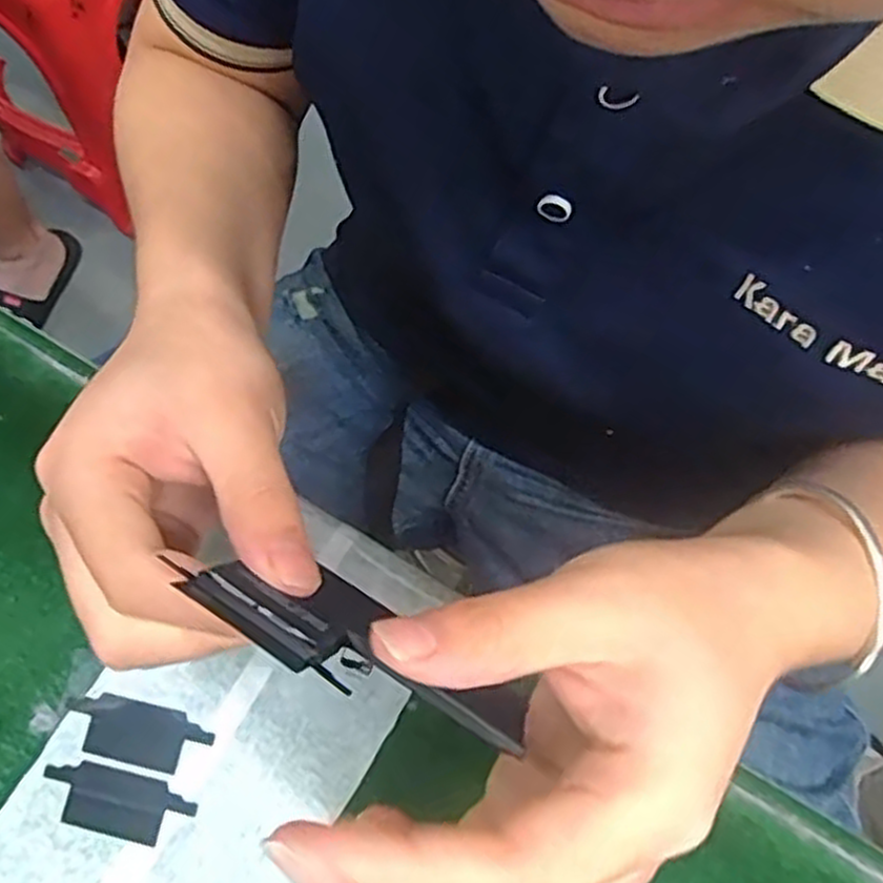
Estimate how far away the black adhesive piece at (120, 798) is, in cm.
25.6
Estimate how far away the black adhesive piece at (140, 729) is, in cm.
26.2
